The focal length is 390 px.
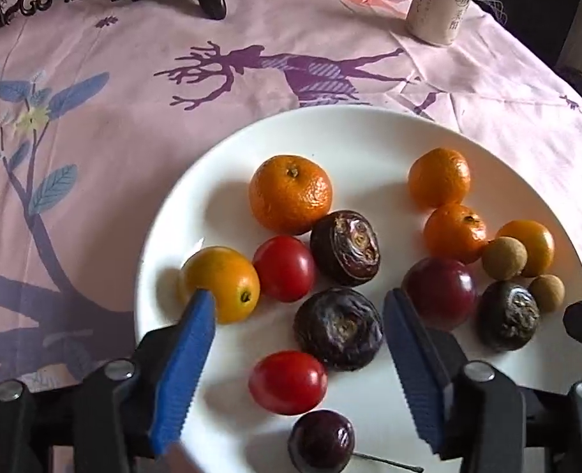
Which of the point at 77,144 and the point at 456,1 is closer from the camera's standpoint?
the point at 77,144

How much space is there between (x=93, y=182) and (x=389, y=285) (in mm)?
190

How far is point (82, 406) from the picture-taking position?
0.065m

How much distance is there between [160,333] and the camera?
0.095m

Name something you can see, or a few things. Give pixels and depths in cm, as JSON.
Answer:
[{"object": "white plate", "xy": [226, 173], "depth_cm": 21.2}, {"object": "smooth purple plum", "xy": [440, 293], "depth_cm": 17.6}, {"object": "drink can", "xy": [440, 3], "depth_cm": 34.8}]

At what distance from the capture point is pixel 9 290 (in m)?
0.181

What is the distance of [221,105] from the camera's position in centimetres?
27.6

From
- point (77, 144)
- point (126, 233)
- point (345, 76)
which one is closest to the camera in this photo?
point (126, 233)

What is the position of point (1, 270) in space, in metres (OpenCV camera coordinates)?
(-0.171, 0.025, 0.187)

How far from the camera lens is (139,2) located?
14.61 inches

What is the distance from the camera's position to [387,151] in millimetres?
252

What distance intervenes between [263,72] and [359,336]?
0.234m

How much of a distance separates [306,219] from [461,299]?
8.7cm

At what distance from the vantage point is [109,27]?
33.7cm

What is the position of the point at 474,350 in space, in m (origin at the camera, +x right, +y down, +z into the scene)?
(0.099, 0.064, 0.193)

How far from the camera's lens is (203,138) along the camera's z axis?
25.3 centimetres

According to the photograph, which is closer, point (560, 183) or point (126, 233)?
point (126, 233)

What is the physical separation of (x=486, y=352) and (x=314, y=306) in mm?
105
